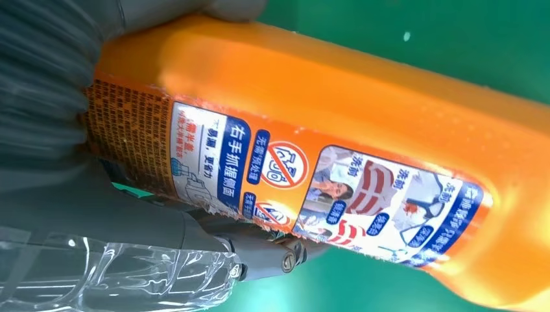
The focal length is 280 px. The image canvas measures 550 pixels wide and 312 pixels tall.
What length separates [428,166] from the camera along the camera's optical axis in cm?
7.8

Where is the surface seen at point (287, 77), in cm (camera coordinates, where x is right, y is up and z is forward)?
(0.4, 2.4, 8.1)

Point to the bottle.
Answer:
[363, 130]

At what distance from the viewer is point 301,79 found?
0.081 m

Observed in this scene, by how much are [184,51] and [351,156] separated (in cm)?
5.8

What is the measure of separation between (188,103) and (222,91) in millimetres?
11

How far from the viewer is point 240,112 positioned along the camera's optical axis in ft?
0.269

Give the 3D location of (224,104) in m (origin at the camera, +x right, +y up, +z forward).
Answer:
(-0.015, 0.016, 0.082)

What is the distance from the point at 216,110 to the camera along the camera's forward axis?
0.083 m

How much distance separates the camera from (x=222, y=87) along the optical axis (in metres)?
0.082

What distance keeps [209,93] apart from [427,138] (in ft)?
0.209

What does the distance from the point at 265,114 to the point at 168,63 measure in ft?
0.108

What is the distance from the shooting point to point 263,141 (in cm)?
8.4

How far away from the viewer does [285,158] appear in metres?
0.085

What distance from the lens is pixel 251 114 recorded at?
82 mm
